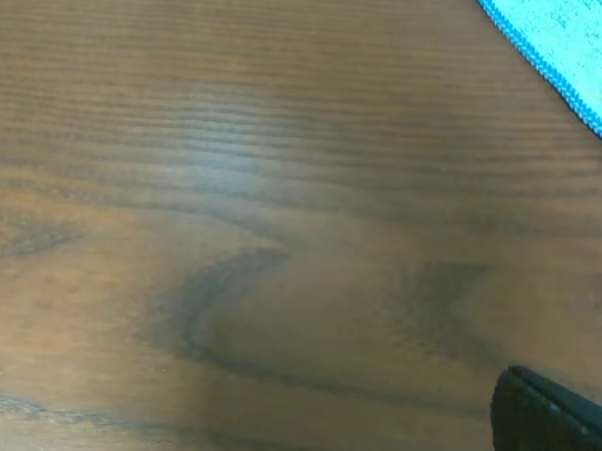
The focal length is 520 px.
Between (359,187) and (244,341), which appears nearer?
(244,341)

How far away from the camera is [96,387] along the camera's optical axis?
0.169 meters

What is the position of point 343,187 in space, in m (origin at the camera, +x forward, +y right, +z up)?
(0.215, 0.016, 0.015)

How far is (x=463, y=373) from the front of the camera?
0.195m

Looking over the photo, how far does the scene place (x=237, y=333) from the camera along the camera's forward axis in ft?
0.608

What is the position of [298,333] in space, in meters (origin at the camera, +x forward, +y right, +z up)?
(0.189, -0.001, -0.039)

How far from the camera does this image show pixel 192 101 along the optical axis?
0.718 feet

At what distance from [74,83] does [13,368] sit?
12.0cm

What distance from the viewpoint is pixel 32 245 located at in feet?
0.601

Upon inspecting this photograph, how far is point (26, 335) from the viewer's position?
0.562 feet

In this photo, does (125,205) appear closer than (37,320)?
No

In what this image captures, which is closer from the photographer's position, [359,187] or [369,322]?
[369,322]

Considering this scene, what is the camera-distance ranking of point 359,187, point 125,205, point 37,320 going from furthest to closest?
point 359,187 > point 125,205 > point 37,320

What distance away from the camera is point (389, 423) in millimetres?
184

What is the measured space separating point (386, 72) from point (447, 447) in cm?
15.6

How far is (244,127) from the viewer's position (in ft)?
0.717

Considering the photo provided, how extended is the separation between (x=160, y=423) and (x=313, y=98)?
0.146m

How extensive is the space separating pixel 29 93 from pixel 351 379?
17.4 centimetres

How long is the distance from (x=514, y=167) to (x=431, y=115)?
4.1 cm

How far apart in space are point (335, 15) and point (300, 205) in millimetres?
103

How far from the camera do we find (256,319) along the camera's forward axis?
18.8 cm

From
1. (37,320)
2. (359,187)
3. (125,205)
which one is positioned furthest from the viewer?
(359,187)

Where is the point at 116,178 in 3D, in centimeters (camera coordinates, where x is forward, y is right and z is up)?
(19.9, -7.4, 1.9)
